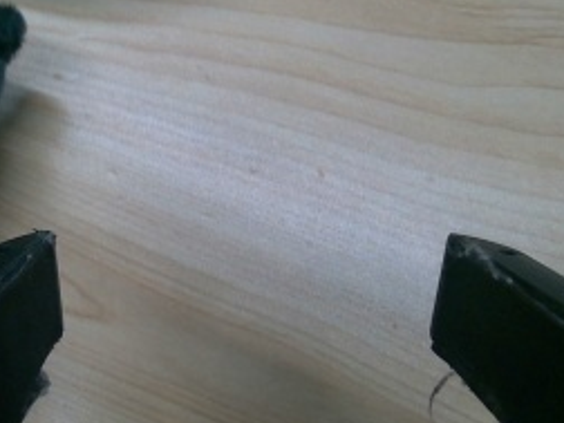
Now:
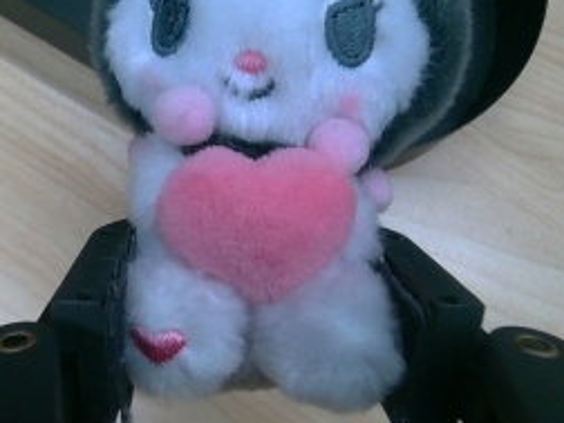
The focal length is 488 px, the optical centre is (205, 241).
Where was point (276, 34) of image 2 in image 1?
out of view
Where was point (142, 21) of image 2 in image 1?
out of view
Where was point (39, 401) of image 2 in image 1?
on the gripper
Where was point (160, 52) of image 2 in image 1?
out of view
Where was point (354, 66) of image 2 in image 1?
moved
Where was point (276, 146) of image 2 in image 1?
moved
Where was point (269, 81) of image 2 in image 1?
moved
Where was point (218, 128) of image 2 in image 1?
moved
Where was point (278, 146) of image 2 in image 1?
moved
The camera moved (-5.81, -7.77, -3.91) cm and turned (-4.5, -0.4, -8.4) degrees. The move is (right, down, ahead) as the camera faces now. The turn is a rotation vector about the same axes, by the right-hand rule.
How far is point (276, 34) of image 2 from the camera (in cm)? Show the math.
Same point in image 1: out of view, so can't triangulate
Depth ~ 6.9 cm
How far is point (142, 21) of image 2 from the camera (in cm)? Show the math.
Same point in image 1: out of view, so can't triangulate
Depth ~ 7.3 cm
